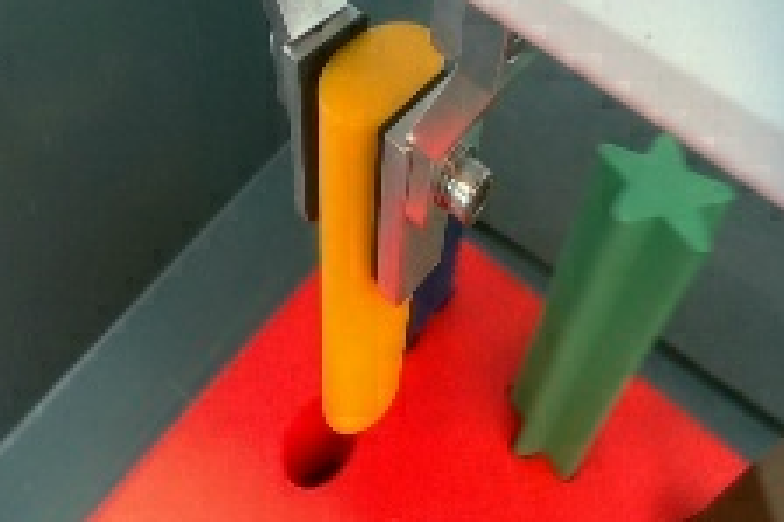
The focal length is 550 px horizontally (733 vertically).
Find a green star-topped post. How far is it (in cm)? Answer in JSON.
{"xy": [649, 222], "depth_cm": 14.2}
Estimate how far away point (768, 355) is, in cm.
27.7
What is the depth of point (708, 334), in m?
0.288
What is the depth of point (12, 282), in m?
0.262
